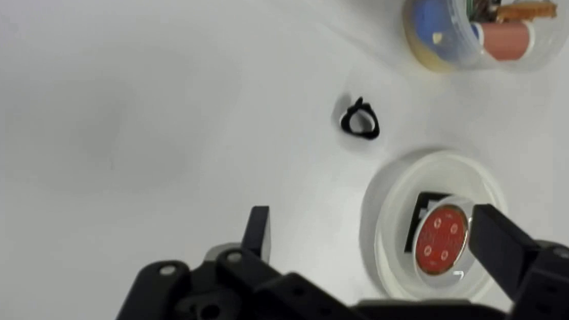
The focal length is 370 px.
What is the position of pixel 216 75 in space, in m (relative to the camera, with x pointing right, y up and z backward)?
(-0.048, 0.060, -0.270)

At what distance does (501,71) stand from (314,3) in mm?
207

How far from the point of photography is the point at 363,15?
1.015 ft

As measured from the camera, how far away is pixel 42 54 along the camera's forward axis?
9.26 inches

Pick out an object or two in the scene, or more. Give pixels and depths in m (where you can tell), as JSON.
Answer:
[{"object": "red disc", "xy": [440, 237], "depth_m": 0.311}, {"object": "clear tub", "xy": [460, 44]}, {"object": "plate", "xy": [389, 260], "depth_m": 0.306}]

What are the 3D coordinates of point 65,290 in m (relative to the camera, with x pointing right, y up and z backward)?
(-0.139, -0.083, -0.243)

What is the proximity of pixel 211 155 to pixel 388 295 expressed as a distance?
0.646 ft

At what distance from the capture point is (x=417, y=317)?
89 millimetres

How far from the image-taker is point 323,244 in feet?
0.992

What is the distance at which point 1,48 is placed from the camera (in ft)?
0.751

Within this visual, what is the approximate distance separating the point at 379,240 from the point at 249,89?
0.158 meters

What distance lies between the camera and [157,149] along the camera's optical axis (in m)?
0.258

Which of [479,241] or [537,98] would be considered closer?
[479,241]

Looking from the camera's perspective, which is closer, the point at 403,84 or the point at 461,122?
the point at 403,84

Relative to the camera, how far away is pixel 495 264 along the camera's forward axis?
136 millimetres

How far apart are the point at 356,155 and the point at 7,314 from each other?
26.0 cm

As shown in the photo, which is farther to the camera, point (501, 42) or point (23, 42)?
point (501, 42)

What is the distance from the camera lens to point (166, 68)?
25.9 centimetres
